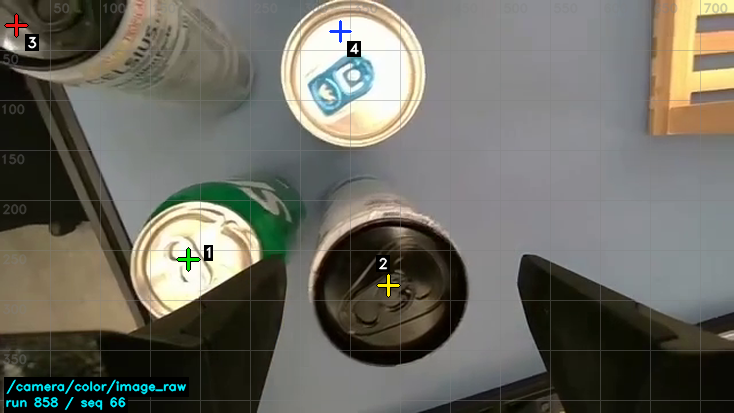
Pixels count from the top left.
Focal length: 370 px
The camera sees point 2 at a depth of 12.6 cm.
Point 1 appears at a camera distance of 14.5 cm.
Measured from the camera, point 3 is 10.2 cm away.
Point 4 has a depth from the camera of 13.3 cm.
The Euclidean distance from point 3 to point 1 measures 8.7 cm.
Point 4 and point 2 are 9.1 cm apart.
